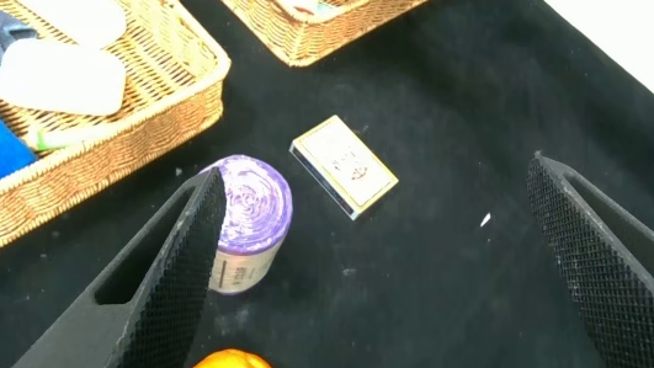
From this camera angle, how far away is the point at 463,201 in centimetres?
43.4

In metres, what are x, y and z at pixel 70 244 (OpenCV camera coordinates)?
(-0.192, 0.045, 0.304)

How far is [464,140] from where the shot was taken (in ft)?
1.572

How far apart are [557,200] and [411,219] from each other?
30.5cm

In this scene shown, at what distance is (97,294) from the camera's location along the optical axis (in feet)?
0.252

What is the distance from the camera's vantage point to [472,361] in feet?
1.142

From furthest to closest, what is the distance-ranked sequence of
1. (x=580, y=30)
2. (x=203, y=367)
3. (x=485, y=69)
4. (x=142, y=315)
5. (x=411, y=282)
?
(x=580, y=30)
(x=485, y=69)
(x=411, y=282)
(x=203, y=367)
(x=142, y=315)

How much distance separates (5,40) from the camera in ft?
1.081

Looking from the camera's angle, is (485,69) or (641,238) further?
(485,69)

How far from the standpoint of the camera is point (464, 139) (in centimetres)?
48.0

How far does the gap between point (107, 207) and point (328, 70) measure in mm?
274

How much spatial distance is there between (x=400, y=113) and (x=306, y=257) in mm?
217

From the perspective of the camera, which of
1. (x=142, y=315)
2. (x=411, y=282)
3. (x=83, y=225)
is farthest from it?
(x=411, y=282)

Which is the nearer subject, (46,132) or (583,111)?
(46,132)

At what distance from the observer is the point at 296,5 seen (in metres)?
0.477

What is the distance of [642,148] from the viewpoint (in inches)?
22.62

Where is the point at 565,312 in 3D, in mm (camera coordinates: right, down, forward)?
(250, 134, 402)

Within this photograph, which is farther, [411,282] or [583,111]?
[583,111]

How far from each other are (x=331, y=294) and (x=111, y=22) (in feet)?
1.084

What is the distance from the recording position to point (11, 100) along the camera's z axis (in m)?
0.313

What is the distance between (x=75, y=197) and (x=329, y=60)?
0.989 ft

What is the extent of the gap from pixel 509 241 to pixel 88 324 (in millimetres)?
431

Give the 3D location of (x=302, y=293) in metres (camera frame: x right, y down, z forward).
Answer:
(-0.020, 0.092, 0.334)
